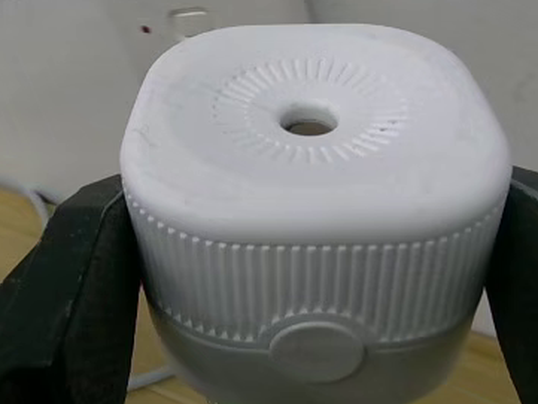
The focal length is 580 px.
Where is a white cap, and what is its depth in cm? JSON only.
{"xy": [313, 263], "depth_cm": 7.0}
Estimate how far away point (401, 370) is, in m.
0.08
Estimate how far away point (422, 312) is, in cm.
7.7
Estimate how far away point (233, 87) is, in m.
0.10
